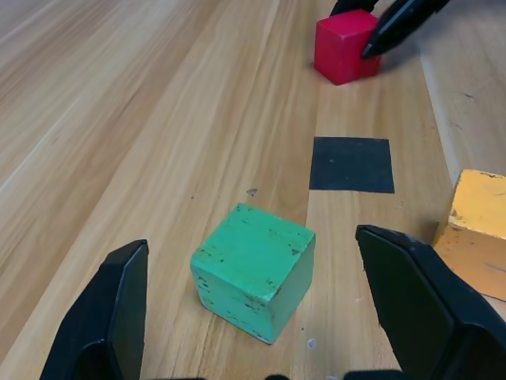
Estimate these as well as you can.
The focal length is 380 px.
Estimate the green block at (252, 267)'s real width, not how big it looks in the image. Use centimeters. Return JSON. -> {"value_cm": 5.6}
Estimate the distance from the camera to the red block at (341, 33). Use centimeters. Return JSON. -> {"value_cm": 28.5}
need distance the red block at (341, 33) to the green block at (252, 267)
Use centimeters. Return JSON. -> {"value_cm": 22.1}
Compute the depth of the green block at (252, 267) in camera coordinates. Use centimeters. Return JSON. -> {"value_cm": 16.2}
